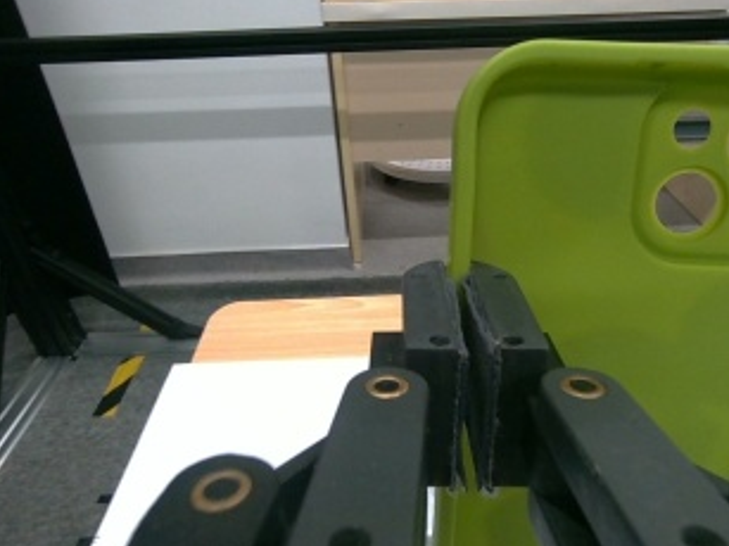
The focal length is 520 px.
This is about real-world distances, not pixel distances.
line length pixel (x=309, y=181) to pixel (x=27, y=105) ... 2 ft
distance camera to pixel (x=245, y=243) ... 5 ft
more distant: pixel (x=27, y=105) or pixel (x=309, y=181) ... pixel (x=309, y=181)
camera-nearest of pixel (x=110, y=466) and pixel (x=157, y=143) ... pixel (x=110, y=466)
